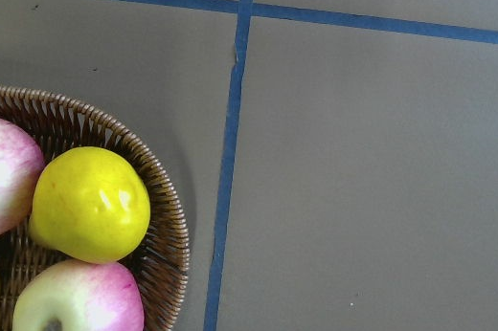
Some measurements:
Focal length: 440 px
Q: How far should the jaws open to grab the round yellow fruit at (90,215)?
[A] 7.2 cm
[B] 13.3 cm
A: [A]
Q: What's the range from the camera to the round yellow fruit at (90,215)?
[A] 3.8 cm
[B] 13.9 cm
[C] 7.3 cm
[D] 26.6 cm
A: [D]
